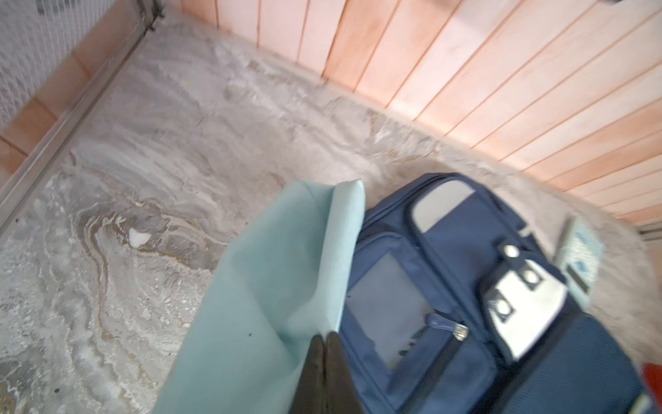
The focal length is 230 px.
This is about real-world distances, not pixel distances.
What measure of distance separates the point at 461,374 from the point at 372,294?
106mm

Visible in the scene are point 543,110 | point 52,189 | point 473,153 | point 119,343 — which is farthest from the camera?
point 473,153

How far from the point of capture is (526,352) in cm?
23.9

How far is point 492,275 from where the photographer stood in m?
0.268

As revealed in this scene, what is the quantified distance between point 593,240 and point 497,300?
0.426m

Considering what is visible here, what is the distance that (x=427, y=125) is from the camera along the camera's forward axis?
0.476 meters

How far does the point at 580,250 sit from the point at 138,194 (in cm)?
74.4

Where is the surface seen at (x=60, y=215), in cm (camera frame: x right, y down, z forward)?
(-27.5, 0.2, 24.1)

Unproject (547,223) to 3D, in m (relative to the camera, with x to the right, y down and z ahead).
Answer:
(0.457, 0.019, 0.474)

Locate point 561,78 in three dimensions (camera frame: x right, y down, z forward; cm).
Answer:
(36.5, -19.5, 35.7)

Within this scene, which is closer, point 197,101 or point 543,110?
point 197,101

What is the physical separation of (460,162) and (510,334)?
299mm

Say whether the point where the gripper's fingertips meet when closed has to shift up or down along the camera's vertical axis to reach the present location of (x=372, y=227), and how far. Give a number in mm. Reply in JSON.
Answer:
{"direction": "up", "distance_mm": 35}

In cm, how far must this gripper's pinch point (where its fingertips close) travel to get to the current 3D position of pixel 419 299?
19.3

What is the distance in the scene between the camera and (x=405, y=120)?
0.448m

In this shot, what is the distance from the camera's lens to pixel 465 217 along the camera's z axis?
0.298m

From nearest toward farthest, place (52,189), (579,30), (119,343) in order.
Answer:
(119,343)
(52,189)
(579,30)

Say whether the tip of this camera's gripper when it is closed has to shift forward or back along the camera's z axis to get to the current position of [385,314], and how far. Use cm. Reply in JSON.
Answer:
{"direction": "forward", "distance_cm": 14.7}

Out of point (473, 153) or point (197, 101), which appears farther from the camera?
point (473, 153)

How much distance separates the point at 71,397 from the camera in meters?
0.205

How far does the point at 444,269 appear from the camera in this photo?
263 mm

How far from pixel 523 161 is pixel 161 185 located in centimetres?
68.0

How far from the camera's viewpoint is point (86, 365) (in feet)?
0.701

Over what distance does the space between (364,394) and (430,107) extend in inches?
17.55

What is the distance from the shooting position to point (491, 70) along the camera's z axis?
36.7 centimetres

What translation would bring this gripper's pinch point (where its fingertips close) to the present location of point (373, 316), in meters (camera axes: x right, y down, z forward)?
(0.051, 0.049, 0.145)

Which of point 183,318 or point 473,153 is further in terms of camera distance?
point 473,153
